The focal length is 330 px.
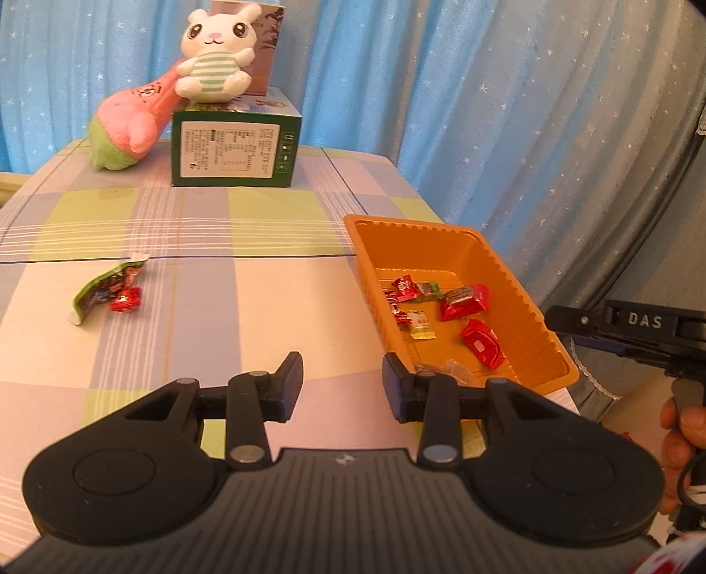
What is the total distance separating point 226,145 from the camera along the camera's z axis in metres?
0.461

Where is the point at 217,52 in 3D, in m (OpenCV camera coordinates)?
(-0.194, -0.347, 0.389)

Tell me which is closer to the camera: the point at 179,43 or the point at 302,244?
the point at 302,244

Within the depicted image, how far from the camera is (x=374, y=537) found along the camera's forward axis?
1.56 inches

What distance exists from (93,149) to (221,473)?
629 mm

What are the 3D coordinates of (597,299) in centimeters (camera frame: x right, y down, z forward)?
(104.0, 8.1, 106.0)

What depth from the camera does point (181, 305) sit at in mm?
318

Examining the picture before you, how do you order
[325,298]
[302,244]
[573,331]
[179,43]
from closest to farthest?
[573,331], [325,298], [302,244], [179,43]

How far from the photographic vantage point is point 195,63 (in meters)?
0.393

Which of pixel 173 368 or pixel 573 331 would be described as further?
pixel 173 368

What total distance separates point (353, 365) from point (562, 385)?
8.74 inches

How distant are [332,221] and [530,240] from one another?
2.836 feet

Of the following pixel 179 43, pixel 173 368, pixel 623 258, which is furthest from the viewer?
pixel 623 258

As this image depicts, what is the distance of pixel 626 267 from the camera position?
90.0 cm

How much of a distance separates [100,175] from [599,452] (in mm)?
673

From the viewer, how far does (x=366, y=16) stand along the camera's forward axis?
0.625m

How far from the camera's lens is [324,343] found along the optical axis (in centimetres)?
33.6

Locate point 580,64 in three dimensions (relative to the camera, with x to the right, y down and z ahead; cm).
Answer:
(66.9, -61.1, 60.1)

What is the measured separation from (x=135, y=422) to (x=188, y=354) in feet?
0.796

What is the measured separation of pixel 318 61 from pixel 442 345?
2.271 ft

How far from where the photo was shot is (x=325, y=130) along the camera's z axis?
832 mm

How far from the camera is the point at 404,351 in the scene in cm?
26.0

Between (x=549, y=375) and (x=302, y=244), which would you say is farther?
(x=302, y=244)
